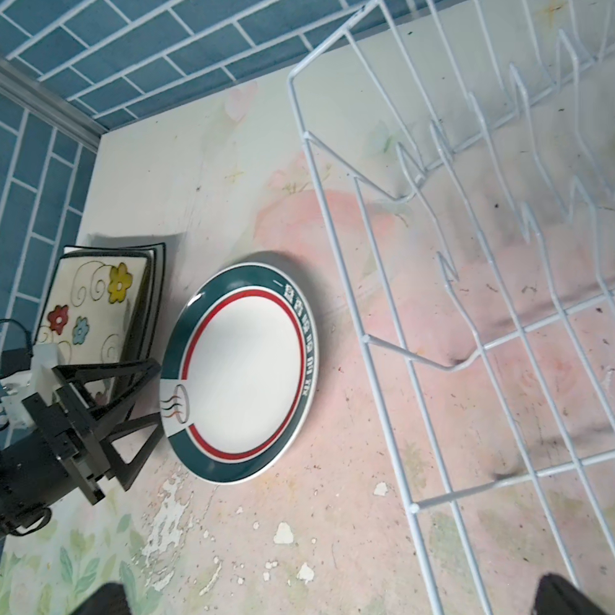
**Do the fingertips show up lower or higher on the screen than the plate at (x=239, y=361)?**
lower

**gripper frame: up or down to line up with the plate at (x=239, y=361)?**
down

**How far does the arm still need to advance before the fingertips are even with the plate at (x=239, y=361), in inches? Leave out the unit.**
12.8

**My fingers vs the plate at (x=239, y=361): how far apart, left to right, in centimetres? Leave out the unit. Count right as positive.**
-8.5

